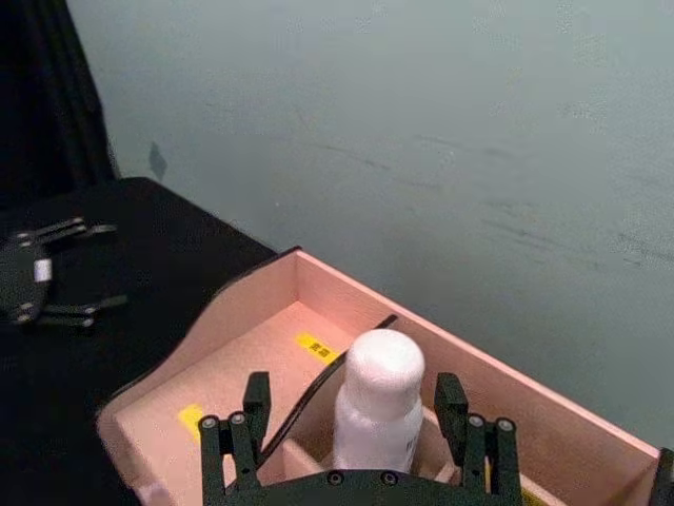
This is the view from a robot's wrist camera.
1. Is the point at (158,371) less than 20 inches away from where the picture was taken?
yes
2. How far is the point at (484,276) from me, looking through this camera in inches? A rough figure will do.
approximately 15 inches
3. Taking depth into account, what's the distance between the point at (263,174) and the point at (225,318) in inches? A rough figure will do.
approximately 11 inches
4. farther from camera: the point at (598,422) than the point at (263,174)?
no
